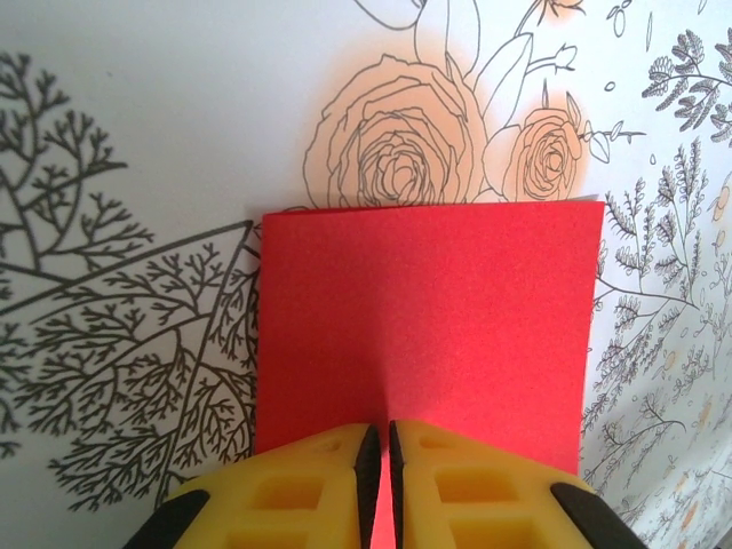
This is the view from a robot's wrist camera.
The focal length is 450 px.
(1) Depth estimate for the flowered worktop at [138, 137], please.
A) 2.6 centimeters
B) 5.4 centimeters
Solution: B
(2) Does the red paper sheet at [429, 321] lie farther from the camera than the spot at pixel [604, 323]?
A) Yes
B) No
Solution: B
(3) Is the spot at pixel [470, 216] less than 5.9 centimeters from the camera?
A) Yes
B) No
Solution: B
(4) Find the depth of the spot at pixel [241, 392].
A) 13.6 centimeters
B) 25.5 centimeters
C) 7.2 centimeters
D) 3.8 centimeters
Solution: C
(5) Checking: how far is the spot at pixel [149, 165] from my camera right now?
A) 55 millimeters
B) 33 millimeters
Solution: A
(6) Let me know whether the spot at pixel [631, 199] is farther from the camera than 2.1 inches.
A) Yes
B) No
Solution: A
